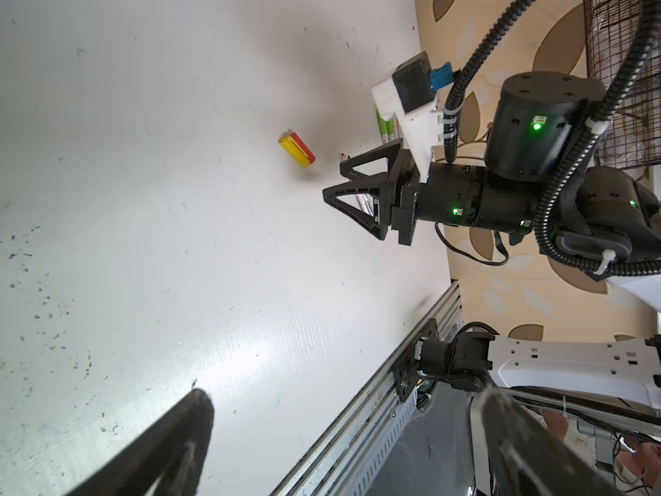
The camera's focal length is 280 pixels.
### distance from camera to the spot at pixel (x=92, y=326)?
200mm

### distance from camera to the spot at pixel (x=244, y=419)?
277mm

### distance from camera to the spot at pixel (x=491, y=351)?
439mm

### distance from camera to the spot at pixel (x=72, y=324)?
193mm

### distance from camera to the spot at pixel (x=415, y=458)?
523mm

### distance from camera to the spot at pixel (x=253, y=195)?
296mm

